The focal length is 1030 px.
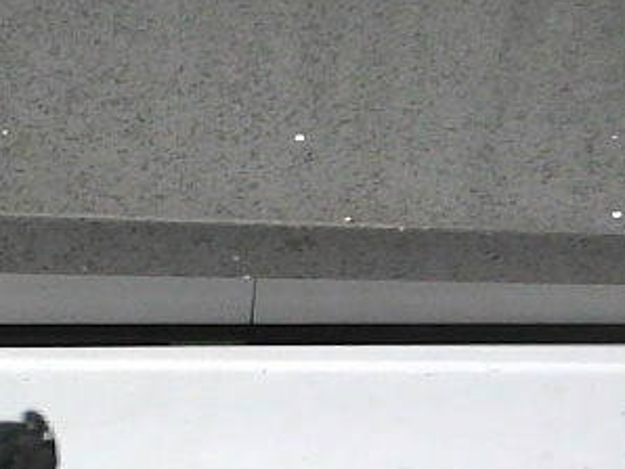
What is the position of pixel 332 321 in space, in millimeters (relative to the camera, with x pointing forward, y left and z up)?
(605, -12, -51)

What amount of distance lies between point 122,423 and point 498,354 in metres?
0.220

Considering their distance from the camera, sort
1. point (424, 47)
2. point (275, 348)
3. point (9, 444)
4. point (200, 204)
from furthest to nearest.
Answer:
point (424, 47) → point (275, 348) → point (200, 204) → point (9, 444)

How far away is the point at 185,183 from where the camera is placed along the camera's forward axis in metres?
0.558

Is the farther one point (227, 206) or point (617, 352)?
point (617, 352)

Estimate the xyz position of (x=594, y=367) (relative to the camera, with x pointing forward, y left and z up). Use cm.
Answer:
(61.0, -17.1, -8.1)

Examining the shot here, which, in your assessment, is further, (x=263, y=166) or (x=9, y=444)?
(x=263, y=166)

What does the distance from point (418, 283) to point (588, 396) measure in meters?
0.121

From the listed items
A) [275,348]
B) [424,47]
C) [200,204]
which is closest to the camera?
[200,204]

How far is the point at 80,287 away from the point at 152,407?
75mm

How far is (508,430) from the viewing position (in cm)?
56.5

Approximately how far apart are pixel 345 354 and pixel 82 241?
0.533 ft

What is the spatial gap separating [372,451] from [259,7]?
32.5 cm

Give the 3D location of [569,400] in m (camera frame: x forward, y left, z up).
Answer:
(0.587, -0.149, -0.097)

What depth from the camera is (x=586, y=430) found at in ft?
1.873

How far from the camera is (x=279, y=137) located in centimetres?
59.8

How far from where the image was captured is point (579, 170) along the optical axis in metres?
0.602

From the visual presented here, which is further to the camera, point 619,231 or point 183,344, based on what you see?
point 183,344

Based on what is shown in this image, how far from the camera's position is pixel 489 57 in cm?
69.4

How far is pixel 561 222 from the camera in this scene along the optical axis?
1.842ft

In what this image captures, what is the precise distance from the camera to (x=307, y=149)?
59.2cm

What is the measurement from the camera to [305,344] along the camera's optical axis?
62.1 cm

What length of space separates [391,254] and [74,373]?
0.604 feet
